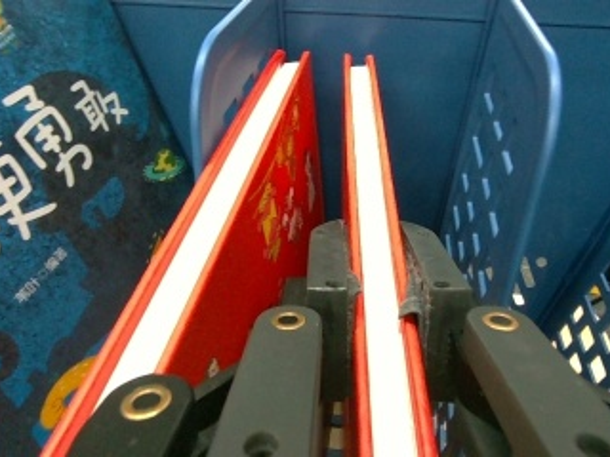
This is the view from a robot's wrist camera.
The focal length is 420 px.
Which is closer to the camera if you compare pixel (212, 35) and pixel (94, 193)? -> Pixel (212, 35).
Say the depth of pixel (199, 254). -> 8.8 cm.
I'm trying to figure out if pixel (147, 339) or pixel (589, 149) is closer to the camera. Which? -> Pixel (147, 339).
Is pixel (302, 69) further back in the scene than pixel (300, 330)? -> Yes.
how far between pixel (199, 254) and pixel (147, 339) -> 2.8 cm.
